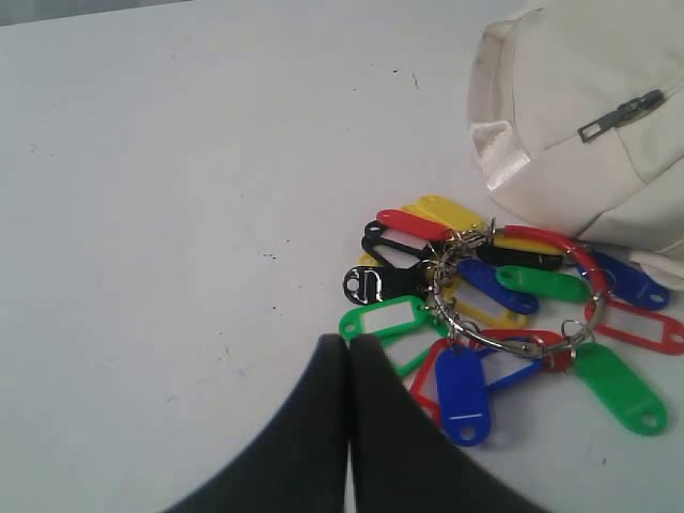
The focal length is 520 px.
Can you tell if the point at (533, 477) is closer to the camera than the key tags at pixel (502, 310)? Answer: yes
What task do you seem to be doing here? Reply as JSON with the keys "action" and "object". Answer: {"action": "reaching to pick up", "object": "ring of colourful tags"}
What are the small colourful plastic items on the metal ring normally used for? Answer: Labelling keys
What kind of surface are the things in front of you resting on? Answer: A plain, pale, flat surface
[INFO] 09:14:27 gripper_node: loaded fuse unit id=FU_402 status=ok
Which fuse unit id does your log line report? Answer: FU_402
